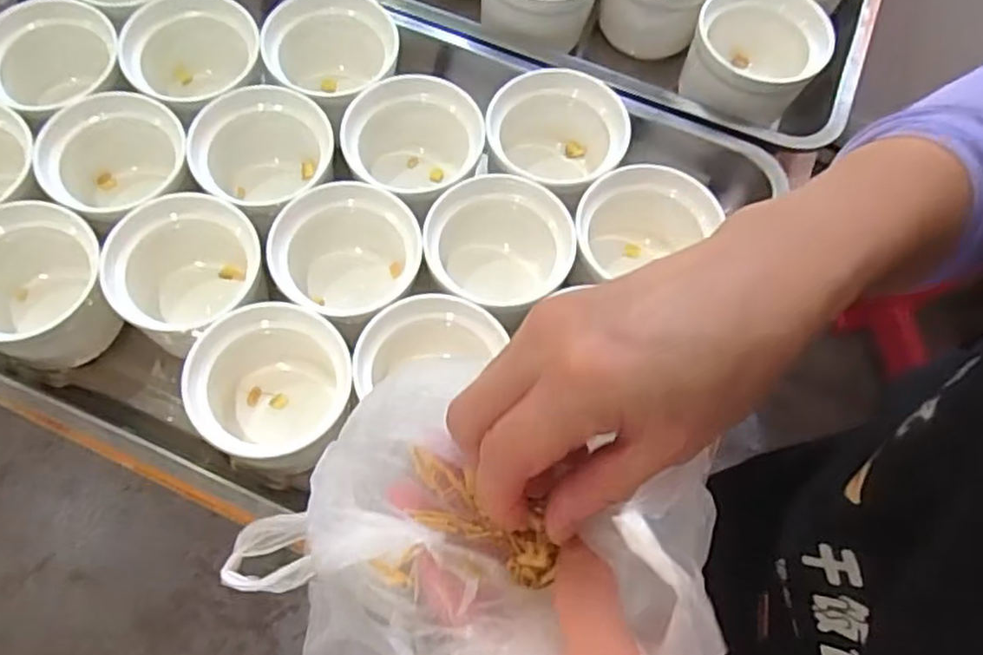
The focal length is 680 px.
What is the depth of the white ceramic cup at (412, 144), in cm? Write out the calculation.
Opposite edges: (339, 136), (485, 136)
Physical span ~ 10.8 cm
Span in pixels = 485 - 339 = 146 px
Distance = focal length * physical span / span in pixels = 680 * 10.8 / 146 = 50.3 cm
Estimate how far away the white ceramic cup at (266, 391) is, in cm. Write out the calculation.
Opposite edges: (268, 302), (269, 476)
Physical span ~ 11.3 cm
Span in pixels = sqrt((269 - 268)**2 + (476 - 302)**2) = 174 px
Distance = focal length * physical span / span in pixels = 680 * 11.3 / 174 = 44.2 cm
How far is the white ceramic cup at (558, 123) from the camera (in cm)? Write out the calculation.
Opposite edges: (485, 130), (631, 130)
Physical span ~ 10.8 cm
Span in pixels = 631 - 485 = 146 px
Distance = focal length * physical span / span in pixels = 680 * 10.8 / 146 = 50.3 cm
